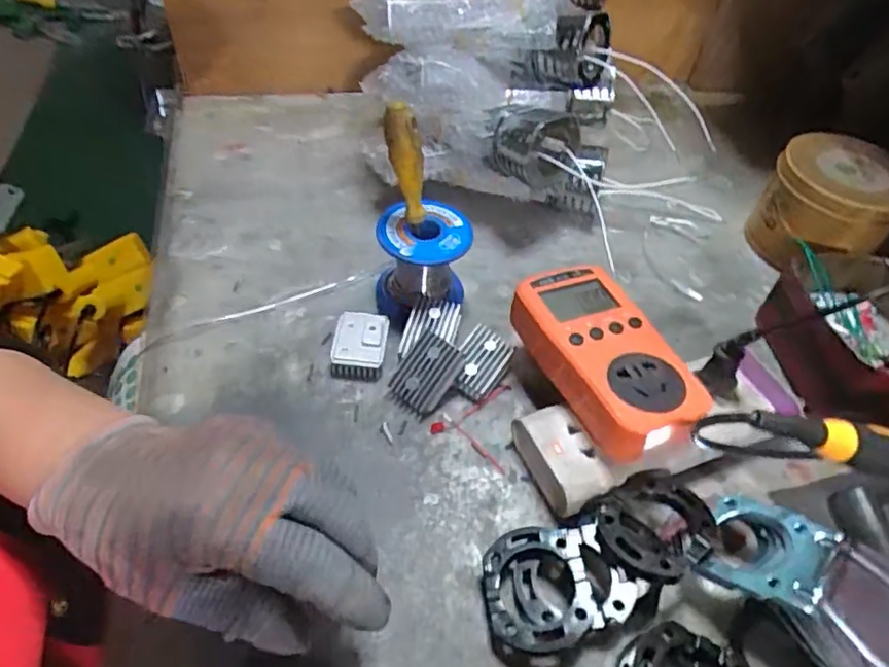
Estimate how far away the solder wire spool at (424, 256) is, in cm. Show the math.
Opposite edges: (401, 201), (401, 328)
True size ≈ 8.8 cm
Apparent size = 328 - 201 = 127 px
Focal length ≈ 620 px
Distance = focal length × true size / apparent size = 620 × 8.8 / 127 = 43.0 cm
